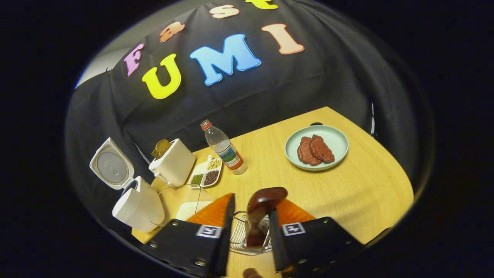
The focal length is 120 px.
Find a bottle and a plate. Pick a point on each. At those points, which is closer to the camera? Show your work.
Bottle: pixel (224, 148), depth ≈ 35.1 cm
Plate: pixel (339, 148), depth ≈ 28.8 cm
Comparison: 28.8 < 35.1
Closer: plate
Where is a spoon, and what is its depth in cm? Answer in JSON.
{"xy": [260, 214], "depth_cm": 9.5}
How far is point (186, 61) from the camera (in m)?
0.536
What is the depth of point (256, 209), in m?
0.089
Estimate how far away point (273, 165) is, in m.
0.376
